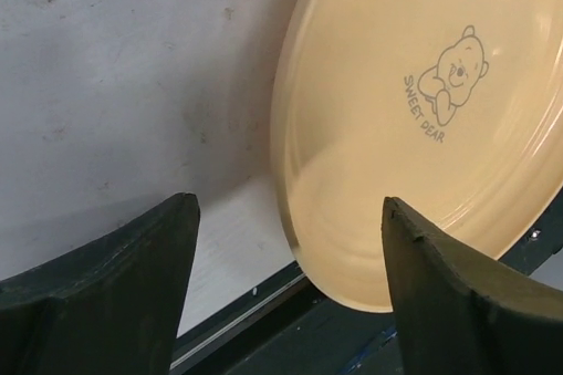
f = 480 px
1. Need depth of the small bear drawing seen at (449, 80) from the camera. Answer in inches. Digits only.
8.0
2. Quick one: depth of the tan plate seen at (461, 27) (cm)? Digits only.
19.2
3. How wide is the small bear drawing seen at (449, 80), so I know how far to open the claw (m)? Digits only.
0.034
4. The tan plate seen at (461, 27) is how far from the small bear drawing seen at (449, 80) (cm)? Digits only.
2.2
